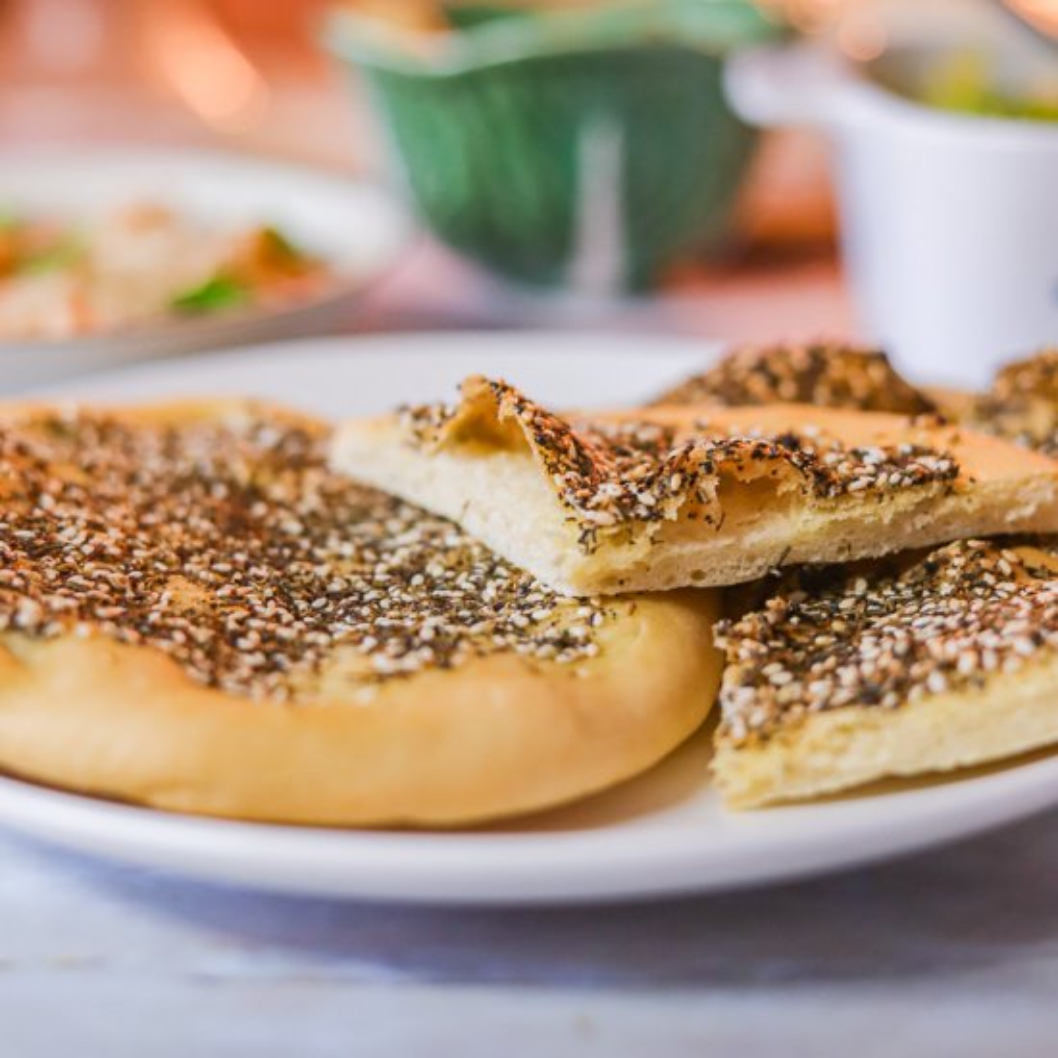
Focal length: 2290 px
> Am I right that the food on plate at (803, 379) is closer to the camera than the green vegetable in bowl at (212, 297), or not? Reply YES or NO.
YES
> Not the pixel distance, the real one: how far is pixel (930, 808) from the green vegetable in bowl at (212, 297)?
Pixel (930, 808) and the green vegetable in bowl at (212, 297) sit about 36.8 cm from each other.
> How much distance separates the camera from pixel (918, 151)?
From the lens, pixel (918, 151) is about 62.3 cm away.
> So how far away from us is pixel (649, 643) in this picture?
The estimated depth of pixel (649, 643) from the camera is 44.1 cm.
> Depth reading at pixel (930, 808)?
The range from the camera to pixel (930, 808) is 41.0 cm.
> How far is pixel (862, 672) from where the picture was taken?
From the viewpoint of this photo, pixel (862, 672) is 43.3 cm away.
